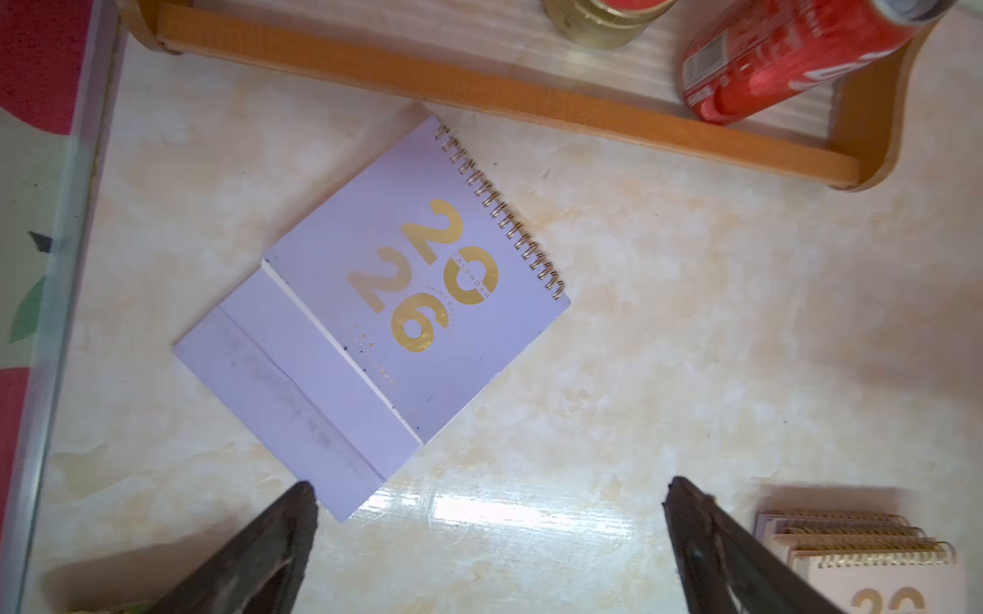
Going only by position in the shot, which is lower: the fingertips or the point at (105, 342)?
The fingertips are lower in the shot.
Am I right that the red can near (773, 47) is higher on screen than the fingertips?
Yes.
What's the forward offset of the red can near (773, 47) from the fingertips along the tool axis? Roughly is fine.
I'd say 0.16 meters.
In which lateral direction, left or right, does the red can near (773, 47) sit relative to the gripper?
Right, judging by the image.
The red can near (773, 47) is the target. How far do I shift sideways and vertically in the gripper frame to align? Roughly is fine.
Go 0.15 meters to the right and 0.12 meters up.
